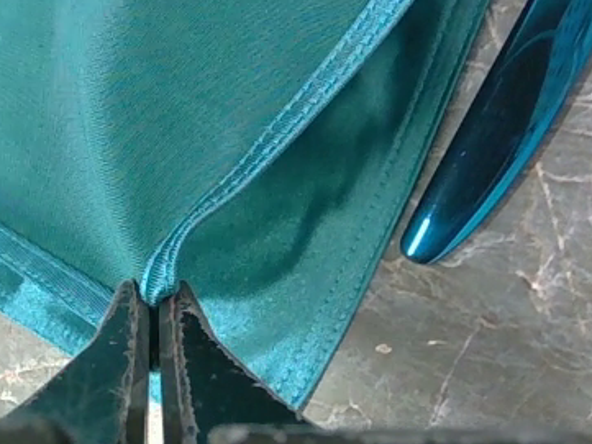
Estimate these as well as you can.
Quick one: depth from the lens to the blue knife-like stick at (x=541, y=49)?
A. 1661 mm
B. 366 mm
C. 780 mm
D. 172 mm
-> D
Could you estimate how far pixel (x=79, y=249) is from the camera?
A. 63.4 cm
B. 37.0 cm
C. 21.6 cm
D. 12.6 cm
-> C
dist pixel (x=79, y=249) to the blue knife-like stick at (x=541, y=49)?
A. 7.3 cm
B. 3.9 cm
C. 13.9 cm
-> C
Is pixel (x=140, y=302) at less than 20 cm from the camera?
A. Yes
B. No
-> A
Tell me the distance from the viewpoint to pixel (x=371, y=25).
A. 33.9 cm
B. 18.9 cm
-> B
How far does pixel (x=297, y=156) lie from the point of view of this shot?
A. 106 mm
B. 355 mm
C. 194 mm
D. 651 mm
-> C
